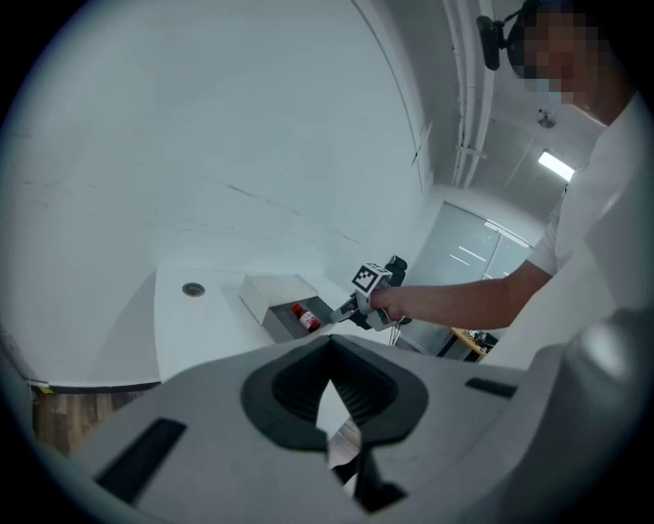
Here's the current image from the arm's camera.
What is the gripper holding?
Nothing that can be seen.
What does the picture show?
A person reaches over a white table with a handheld device near an open box that has a red item inside.
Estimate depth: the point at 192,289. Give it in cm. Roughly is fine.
35
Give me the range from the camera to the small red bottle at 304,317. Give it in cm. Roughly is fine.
45
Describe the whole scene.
A person in a white short-sleeved top stands at the right, holding a handheld device with a black-and-white marker cube over an open box on a white table. A small red item with a pale label lies in the box. The walls are pale, and a glass partition and a ceiling light are visible in the background.
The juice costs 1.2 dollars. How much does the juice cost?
The juice costs 1.2 dollars.
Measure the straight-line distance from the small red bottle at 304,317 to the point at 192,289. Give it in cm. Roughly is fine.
34
